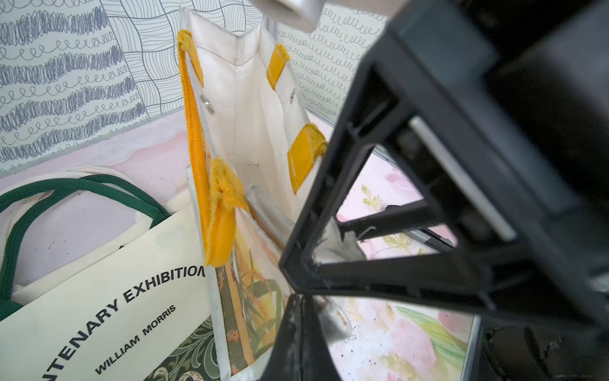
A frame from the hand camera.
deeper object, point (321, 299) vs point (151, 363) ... Point (151, 363)
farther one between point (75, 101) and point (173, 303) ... Point (75, 101)
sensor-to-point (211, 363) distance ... 9 inches
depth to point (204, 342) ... 10 inches
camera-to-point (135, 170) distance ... 16 inches
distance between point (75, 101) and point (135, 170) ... 7 inches
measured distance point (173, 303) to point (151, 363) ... 2 inches
